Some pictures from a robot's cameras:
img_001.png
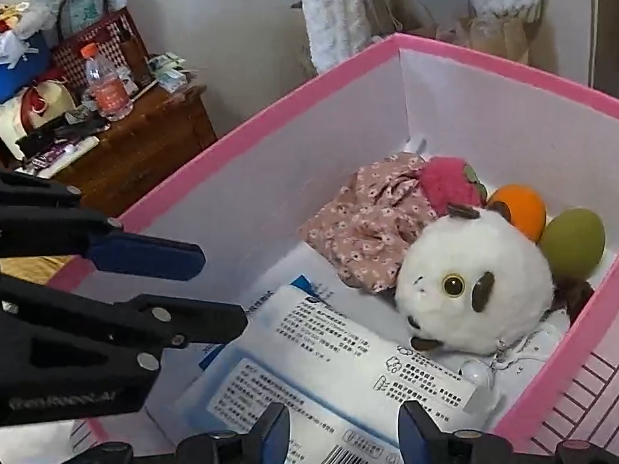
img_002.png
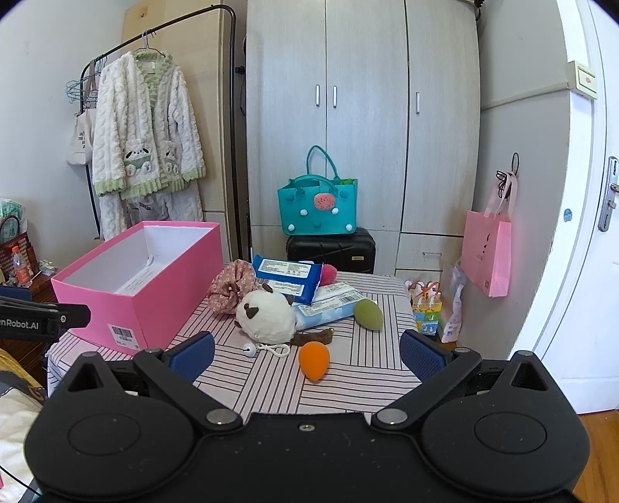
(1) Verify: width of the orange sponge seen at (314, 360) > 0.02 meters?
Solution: yes
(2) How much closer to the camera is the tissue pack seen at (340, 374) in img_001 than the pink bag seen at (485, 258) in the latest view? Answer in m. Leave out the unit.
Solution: 0.640
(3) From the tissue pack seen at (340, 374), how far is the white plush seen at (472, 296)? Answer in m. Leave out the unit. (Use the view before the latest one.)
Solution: 0.074
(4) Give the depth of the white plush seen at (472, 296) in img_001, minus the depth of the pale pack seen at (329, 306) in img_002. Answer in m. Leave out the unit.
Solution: -0.229
